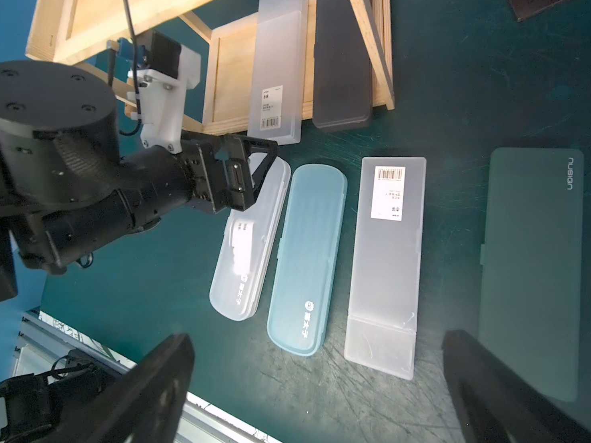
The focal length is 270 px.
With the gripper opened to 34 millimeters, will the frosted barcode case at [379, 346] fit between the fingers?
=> No
